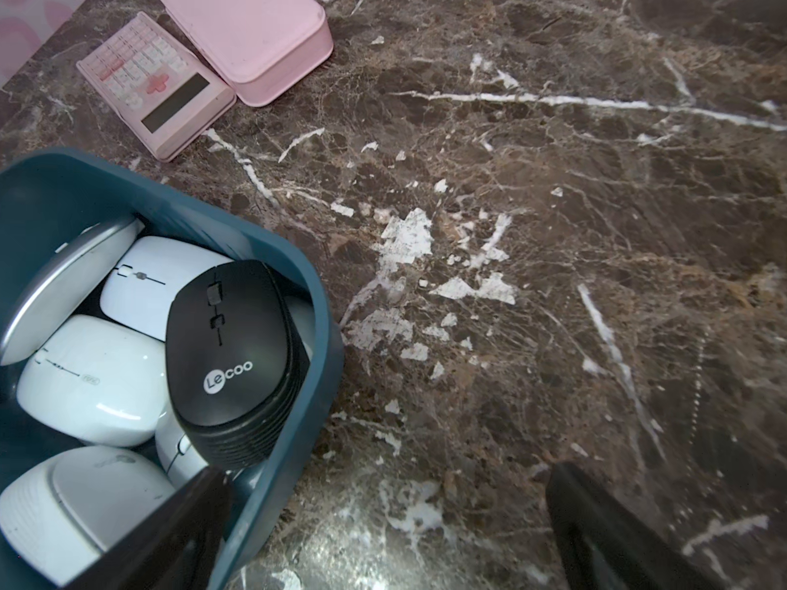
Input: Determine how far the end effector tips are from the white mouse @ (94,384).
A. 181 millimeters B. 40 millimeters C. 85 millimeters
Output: A
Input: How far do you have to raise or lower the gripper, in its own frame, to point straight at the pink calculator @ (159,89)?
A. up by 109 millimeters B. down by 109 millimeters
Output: A
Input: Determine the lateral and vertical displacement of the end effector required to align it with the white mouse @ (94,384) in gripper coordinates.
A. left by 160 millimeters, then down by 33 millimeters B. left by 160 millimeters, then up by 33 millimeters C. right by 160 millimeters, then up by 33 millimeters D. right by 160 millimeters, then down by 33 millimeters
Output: A
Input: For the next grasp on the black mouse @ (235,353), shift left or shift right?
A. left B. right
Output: A
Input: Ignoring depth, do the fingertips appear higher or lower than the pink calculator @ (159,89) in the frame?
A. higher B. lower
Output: B
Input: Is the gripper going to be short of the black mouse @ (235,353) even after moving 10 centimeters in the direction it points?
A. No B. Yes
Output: A
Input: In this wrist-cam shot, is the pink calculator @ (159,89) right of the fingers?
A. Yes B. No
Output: B
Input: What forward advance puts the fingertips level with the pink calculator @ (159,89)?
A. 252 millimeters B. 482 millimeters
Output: A
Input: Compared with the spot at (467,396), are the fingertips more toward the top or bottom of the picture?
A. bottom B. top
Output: A
